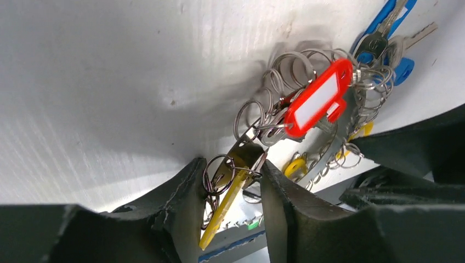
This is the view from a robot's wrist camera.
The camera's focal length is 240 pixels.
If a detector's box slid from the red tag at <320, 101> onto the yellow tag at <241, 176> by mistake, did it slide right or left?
Left.

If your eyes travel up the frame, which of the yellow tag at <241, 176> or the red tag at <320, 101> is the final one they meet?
The red tag.

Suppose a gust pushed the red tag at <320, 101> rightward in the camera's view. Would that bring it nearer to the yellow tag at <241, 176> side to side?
No.

